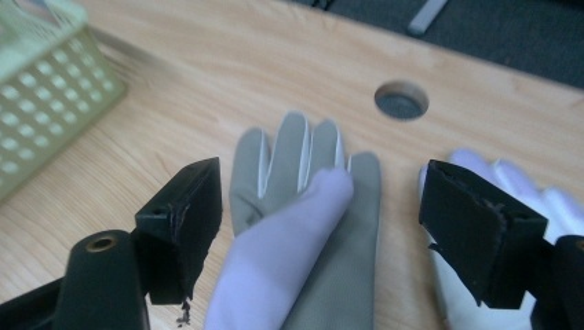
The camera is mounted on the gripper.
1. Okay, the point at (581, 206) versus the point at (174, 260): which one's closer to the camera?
the point at (174, 260)
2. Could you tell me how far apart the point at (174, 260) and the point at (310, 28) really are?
33.1 cm
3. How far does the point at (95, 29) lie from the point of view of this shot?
36.6 cm
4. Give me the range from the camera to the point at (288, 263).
17.3 cm
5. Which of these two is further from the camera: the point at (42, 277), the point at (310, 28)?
the point at (310, 28)
